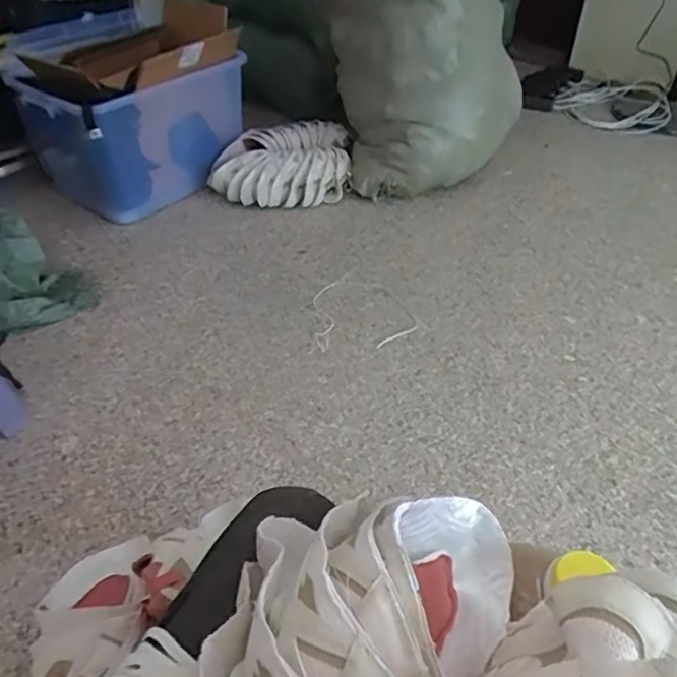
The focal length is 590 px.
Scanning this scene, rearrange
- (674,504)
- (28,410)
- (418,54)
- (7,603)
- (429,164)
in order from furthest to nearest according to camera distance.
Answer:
(429,164), (418,54), (28,410), (674,504), (7,603)

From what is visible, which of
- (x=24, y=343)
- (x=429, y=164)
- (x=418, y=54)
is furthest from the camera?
(x=429, y=164)

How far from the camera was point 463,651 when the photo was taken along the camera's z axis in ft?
1.647

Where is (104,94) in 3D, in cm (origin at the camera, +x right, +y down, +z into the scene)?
(-58.3, -60.8, 147.2)

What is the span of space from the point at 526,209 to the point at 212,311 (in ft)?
3.026

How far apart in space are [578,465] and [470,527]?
0.614 meters

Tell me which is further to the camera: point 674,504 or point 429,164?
point 429,164

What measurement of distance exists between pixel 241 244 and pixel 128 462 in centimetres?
68.4

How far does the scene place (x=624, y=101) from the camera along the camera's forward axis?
209.5cm

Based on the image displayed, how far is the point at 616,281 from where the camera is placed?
1.455m

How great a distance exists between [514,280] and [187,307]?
80.0cm

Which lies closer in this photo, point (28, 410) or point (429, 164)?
point (28, 410)

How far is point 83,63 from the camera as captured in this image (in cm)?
145.5

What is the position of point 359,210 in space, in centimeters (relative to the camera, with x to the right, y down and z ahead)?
(5.9, -36.3, 168.4)

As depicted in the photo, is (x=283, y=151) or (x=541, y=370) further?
(x=283, y=151)

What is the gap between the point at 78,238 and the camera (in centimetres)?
158.3

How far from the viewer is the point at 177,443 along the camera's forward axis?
1116 millimetres

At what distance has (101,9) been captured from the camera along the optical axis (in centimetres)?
150.4

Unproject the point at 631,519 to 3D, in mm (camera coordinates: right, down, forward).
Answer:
(496, 307, 999)

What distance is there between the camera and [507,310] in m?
1.388

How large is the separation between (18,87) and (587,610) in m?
1.698

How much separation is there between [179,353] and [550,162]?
1.321m

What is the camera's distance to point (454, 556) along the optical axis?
0.556 meters
